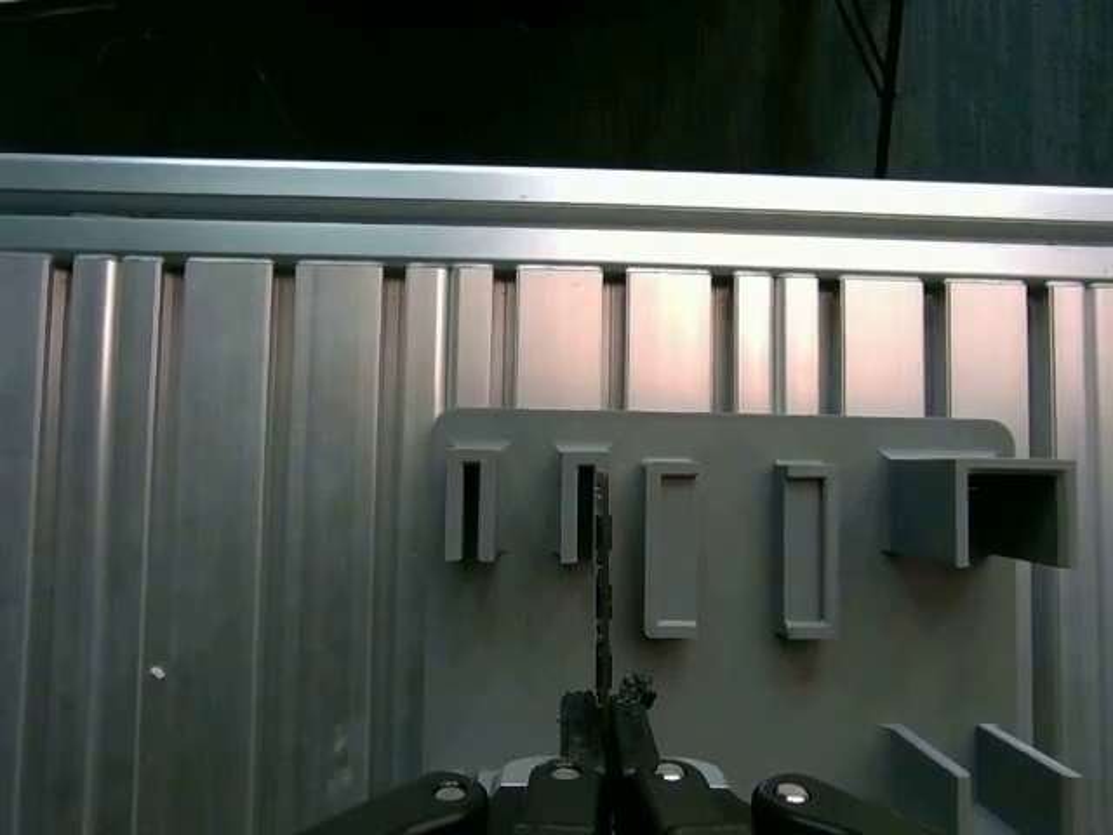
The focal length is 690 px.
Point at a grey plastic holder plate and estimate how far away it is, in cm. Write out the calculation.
Location: (755, 703)
Edges: (427, 596), (1014, 610)
Apparent span = √((1014 − 427)² + (610 − 596)²) = 587 px
Physical span ≈ 20.8 cm
Distance from the camera = focal length × physical span / apparent span = 690 × 20.8 / 587 = 24.4 cm
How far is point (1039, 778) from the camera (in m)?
0.212
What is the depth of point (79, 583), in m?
0.237
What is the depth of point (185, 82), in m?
1.064
